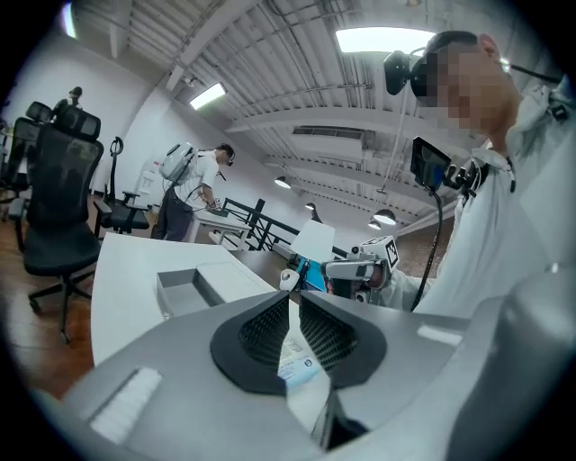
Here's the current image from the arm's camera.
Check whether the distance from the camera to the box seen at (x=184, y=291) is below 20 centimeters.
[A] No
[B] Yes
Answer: A
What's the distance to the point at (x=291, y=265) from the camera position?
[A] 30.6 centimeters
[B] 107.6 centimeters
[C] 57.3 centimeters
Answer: B
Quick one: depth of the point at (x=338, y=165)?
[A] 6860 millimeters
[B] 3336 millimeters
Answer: B
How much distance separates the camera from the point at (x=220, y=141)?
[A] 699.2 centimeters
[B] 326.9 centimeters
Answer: B
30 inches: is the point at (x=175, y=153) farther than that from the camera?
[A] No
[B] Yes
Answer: B
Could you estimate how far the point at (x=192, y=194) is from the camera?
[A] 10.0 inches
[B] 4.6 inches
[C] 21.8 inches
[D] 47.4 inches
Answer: D
